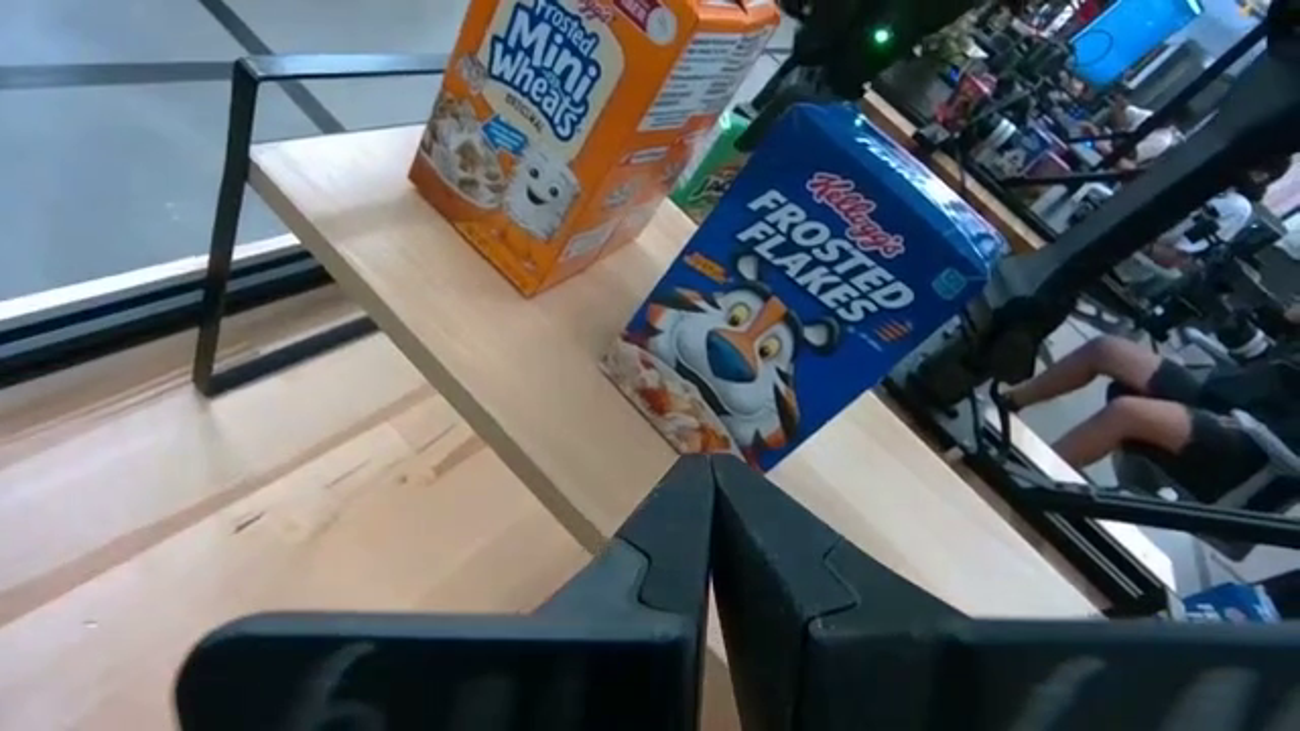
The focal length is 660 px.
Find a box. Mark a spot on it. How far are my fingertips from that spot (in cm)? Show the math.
Where the fingertips would meet: at (715, 486), depth ≈ 11.0 cm
Box: at (833, 262), depth ≈ 19.3 cm
Ahead = object depth - fingertip depth = 19.3 - 11.0 = 8.3 cm
Right of the fingertips ≈ 4.3 cm
Down from the fingertips ≈ -5.1 cm
Straight-line distance = √(ahead² + right² + down²) = √(8.3² + 4.3² + (-5.1)²) = 10.6 cm
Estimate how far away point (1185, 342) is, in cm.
156.0
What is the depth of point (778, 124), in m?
0.187
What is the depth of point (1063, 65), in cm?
163.6
